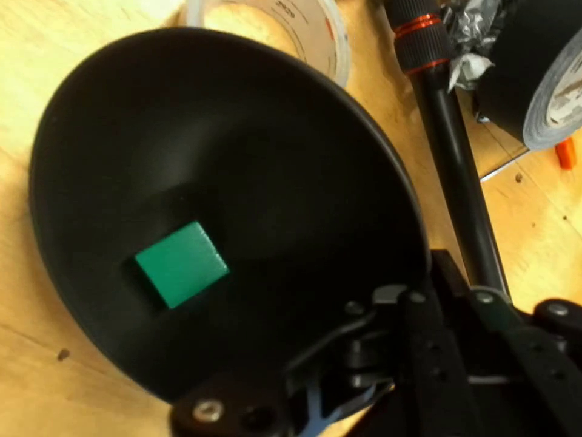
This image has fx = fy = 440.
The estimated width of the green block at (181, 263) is 3.2 centimeters.
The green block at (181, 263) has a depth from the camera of 21.2 centimeters.
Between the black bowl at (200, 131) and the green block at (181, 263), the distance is 6.3 centimeters.
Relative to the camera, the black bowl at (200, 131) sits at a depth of 19.4 centimeters.
